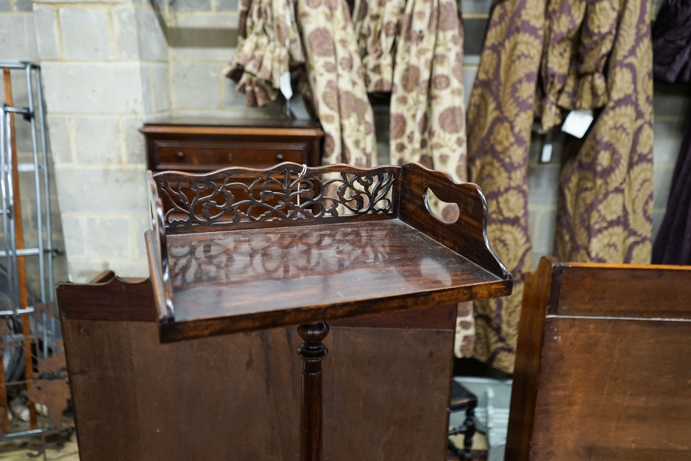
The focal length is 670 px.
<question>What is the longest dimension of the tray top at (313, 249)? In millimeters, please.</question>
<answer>around 546 mm</answer>
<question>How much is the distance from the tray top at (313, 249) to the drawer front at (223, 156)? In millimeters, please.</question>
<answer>around 881 mm</answer>
